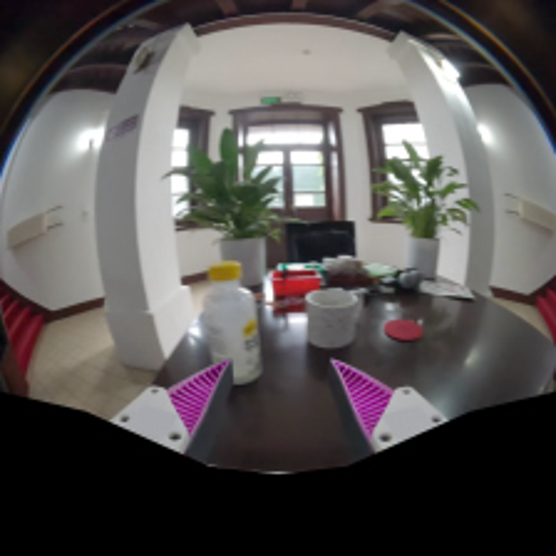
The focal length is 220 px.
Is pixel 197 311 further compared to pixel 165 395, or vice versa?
pixel 197 311

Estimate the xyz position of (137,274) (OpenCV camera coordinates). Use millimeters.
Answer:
(-868, -18, 1134)

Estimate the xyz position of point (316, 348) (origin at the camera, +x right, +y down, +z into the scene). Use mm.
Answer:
(65, 124, 360)

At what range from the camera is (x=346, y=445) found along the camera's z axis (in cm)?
16.6

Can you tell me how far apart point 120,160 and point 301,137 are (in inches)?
132.10

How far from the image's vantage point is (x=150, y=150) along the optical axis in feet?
3.374

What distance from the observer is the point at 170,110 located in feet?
3.605

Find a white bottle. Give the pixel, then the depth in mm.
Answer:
(234,326), 254 mm

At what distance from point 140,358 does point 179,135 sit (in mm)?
3607

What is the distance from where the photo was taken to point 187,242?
132.75 inches

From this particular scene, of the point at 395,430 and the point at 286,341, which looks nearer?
the point at 395,430

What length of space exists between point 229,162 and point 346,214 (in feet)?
10.184

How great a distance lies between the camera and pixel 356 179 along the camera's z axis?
3222mm

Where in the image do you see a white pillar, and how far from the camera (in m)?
[150, 199], 1.144 m

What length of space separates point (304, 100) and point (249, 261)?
3755 mm

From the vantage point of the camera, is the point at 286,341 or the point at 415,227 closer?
the point at 286,341

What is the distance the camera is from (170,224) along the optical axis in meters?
1.428

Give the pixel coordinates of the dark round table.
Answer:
(299, 398)

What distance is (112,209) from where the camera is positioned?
101.6 cm

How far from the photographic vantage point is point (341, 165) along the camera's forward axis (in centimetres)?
315.6

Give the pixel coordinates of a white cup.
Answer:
[331, 316]
